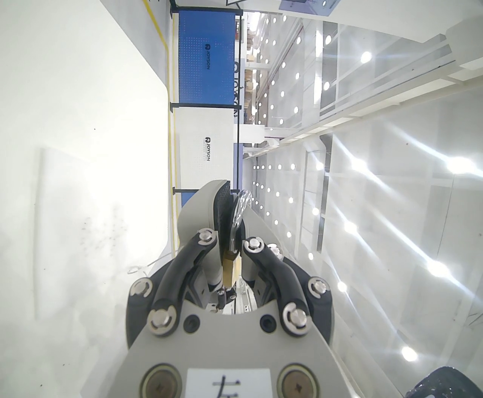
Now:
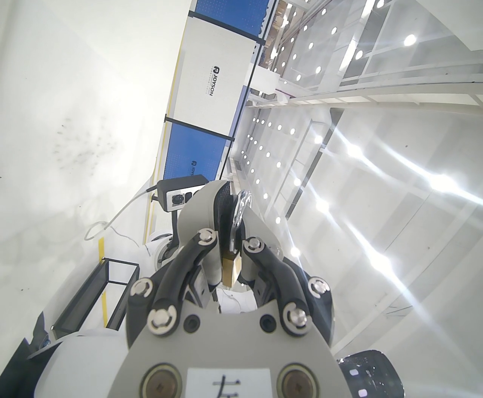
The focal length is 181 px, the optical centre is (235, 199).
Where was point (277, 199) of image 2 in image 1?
[302, 234]
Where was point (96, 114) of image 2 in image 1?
[109, 208]
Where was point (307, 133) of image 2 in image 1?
[307, 163]
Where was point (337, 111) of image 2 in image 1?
[327, 137]
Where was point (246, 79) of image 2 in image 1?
[235, 137]
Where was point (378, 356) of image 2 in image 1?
[450, 374]
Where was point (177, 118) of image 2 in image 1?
[185, 187]
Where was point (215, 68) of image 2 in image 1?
[206, 138]
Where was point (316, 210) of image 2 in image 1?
[345, 232]
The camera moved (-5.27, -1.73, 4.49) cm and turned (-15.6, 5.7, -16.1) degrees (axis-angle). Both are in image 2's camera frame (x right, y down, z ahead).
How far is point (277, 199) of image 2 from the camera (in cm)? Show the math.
Match in image 1: (302, 234)
Lens distortion: small
Corrected for the turn = (302, 234) rotated by (15.6, -5.7, 16.1) degrees = (276, 198)
Disparity in x = 276 - 277 = -1 px, too small to triangulate
Depth ≈ 941.8 cm
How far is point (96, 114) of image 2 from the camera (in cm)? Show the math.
Match in image 1: (109, 208)
Lens distortion: too large to triangulate
Depth ≈ 23.6 cm
